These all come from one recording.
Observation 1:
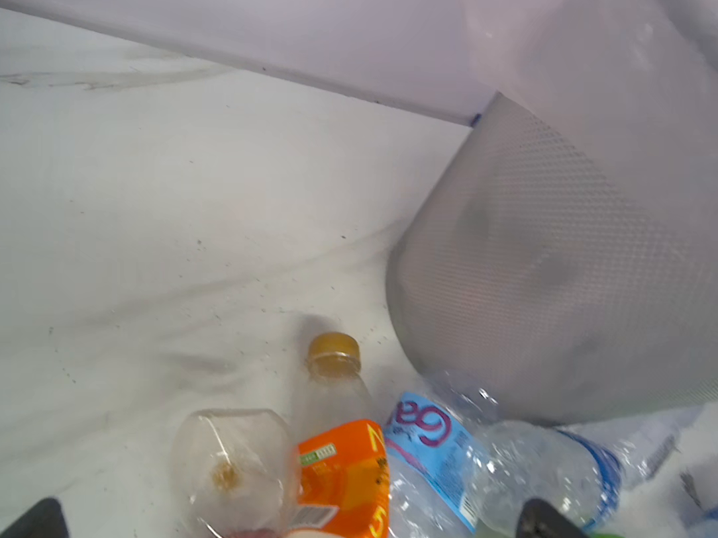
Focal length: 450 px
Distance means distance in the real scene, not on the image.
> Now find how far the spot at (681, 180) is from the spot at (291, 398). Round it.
roughly 10 in
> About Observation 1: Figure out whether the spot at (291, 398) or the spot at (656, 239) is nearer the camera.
the spot at (656, 239)
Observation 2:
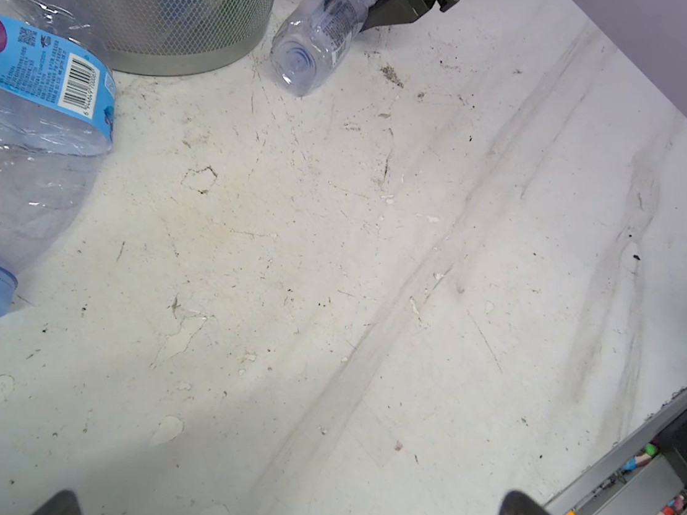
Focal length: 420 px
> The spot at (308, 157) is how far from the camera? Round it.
roughly 13 in
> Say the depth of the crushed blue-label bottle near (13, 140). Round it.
roughly 8 in
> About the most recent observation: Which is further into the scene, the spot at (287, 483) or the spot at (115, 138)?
the spot at (115, 138)
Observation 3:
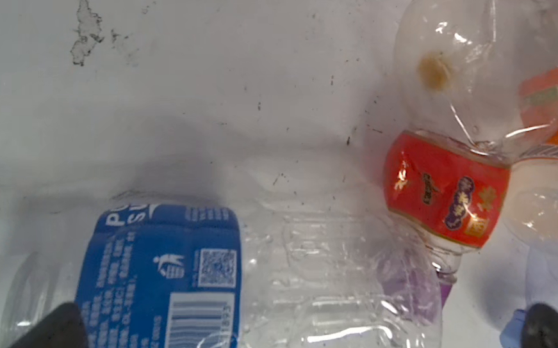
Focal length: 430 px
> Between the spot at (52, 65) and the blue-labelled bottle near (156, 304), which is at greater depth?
the spot at (52, 65)
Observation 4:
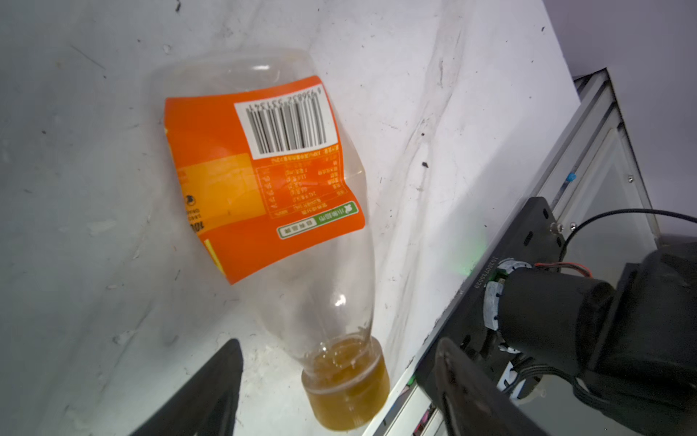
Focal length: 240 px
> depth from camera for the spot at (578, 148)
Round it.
roughly 11 in
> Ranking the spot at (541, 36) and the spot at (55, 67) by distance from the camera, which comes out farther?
the spot at (541, 36)
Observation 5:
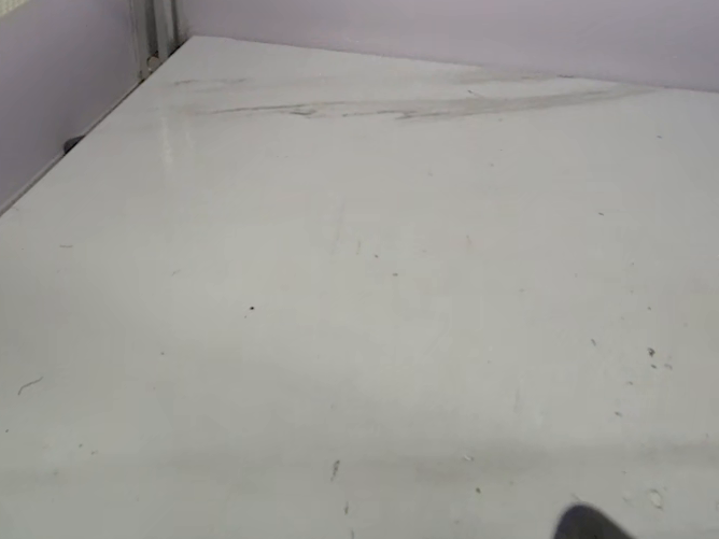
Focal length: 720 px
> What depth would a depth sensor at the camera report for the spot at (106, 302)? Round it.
roughly 12 in
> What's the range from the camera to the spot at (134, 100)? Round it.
roughly 18 in
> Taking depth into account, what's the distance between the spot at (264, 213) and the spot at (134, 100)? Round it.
roughly 6 in
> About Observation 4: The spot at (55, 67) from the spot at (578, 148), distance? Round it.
roughly 17 in
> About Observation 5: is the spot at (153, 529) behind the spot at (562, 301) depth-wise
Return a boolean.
false
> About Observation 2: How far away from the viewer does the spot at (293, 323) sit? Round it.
roughly 10 in
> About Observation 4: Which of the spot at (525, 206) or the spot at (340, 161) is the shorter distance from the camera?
the spot at (340, 161)
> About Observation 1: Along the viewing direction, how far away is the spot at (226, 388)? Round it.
roughly 13 in
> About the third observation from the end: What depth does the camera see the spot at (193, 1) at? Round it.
roughly 8 in
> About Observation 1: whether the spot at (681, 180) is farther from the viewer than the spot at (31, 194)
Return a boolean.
false
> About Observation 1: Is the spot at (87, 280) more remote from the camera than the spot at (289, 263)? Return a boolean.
false
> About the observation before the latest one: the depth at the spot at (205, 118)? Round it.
roughly 4 in
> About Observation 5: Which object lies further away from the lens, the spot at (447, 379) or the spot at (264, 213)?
the spot at (264, 213)
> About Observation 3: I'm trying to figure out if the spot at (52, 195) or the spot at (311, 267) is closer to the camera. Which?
the spot at (311, 267)
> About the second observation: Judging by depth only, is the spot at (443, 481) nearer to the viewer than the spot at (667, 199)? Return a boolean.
true
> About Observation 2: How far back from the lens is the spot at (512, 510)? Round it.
roughly 4 in
